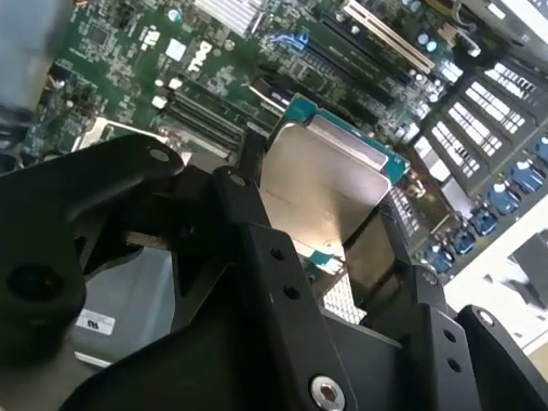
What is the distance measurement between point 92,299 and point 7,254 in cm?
32.4

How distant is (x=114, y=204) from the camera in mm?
90

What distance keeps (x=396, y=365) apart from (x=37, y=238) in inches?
2.72

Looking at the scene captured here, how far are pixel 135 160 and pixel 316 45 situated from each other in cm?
27.0

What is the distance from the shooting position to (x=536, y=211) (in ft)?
0.797

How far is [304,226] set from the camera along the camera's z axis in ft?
0.496

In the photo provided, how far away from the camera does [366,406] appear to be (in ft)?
0.233

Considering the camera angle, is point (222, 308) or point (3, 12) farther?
point (3, 12)

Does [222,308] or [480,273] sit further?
[480,273]

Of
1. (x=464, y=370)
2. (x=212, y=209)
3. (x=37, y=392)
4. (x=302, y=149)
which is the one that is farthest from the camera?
(x=302, y=149)

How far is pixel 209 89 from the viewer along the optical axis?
356 mm

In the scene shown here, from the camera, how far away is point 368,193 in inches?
5.53

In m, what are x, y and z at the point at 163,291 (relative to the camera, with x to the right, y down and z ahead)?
(-0.104, 0.082, 0.412)

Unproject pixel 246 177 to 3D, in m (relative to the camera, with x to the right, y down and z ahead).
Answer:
(-0.007, -0.008, 0.119)

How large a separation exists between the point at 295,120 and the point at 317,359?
3.23 inches

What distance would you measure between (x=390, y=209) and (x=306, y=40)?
0.713ft

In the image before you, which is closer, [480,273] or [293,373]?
[293,373]

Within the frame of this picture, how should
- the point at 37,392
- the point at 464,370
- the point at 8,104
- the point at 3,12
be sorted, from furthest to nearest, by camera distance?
the point at 8,104, the point at 3,12, the point at 464,370, the point at 37,392

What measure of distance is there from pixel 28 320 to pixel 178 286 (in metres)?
0.045

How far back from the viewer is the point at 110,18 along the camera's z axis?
1.072 feet

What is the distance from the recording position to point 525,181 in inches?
10.25

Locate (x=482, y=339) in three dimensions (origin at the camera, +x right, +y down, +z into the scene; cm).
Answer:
(5.2, 3.3, 10.3)

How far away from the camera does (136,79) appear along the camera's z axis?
0.352m
